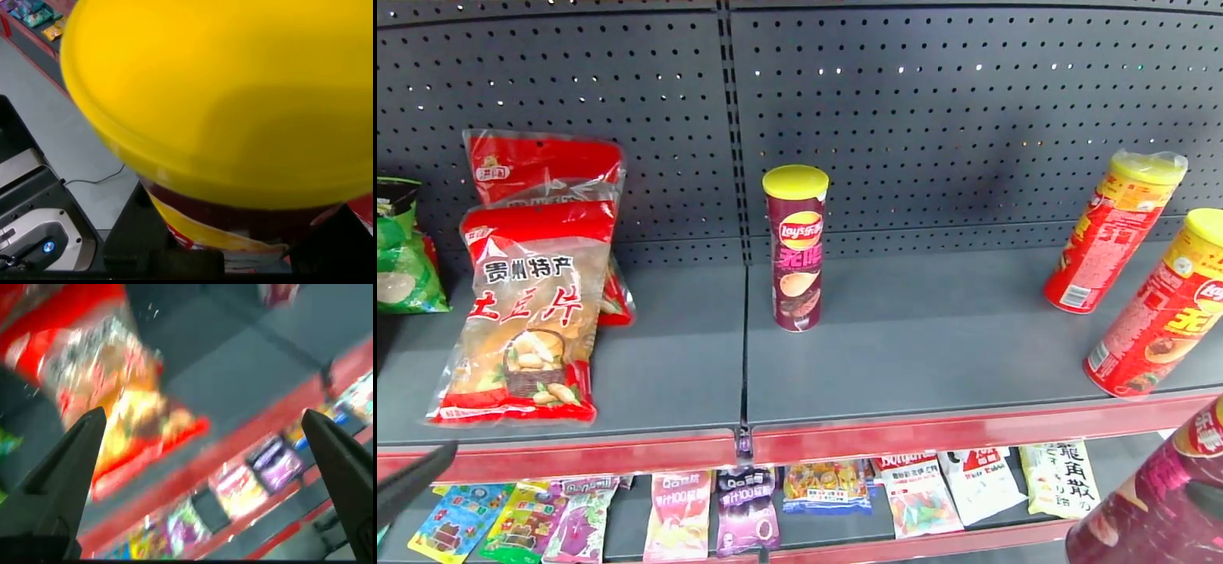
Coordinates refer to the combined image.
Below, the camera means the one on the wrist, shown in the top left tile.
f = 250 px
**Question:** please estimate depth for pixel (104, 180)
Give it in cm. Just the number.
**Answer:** 135.3

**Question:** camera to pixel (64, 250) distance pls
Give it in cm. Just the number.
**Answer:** 40.2

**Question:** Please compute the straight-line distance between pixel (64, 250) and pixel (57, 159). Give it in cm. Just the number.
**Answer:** 118.9

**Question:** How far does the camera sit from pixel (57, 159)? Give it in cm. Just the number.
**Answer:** 146.8

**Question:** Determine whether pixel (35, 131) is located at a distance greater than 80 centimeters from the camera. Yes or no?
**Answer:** yes

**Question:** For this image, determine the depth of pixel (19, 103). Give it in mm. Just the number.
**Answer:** 1713

